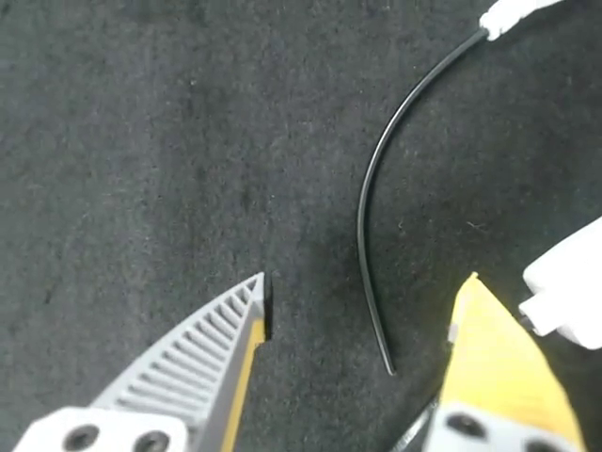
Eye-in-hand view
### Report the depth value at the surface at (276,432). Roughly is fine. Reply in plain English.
Roughly 16 centimeters from the viewpoint.

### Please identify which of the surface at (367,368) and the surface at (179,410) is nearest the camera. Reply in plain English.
The surface at (179,410).

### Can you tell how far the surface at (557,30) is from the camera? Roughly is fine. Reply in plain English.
Approximately 15 centimeters.

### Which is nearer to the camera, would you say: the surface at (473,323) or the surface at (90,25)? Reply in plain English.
The surface at (473,323) is nearer the lens.

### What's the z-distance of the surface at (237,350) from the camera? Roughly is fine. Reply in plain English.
Somewhere near 10 centimeters.

